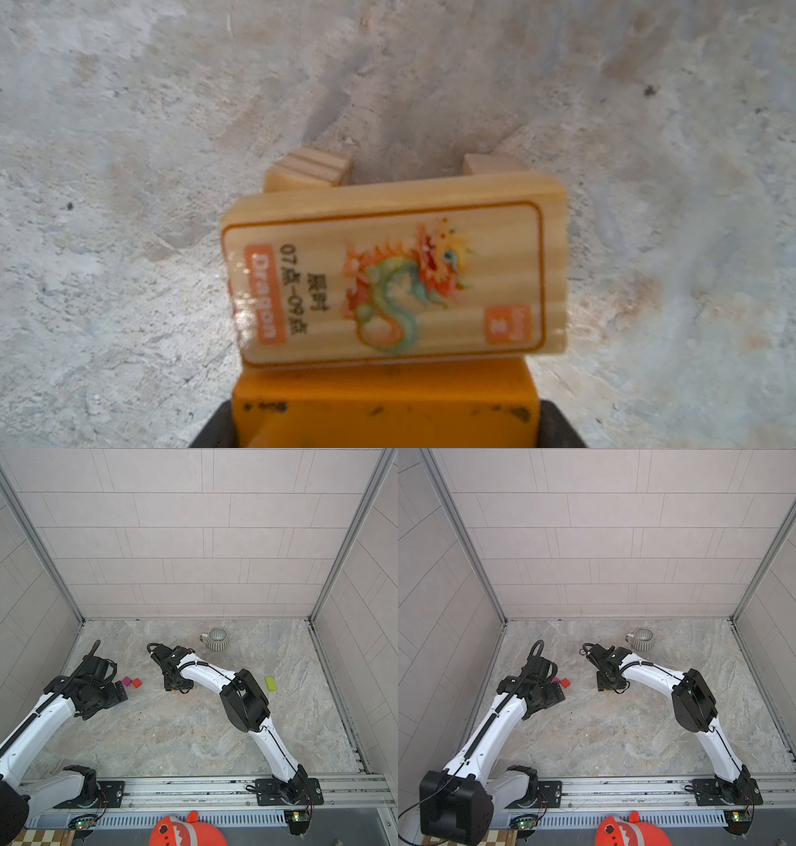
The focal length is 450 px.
finger alignment to the dragon block @ column 391, row 278: 0.2 cm right, 3.6 cm up
